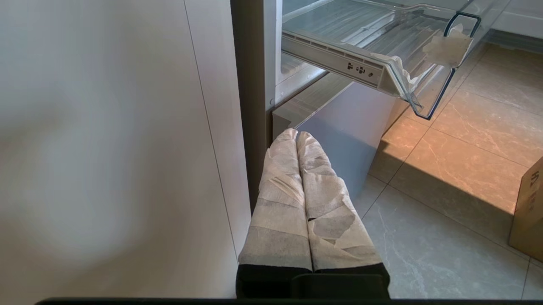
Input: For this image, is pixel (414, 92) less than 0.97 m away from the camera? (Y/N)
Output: Y
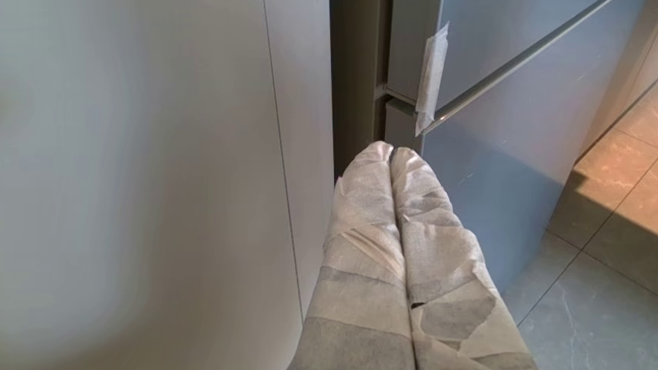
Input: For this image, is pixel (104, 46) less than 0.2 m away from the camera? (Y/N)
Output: N
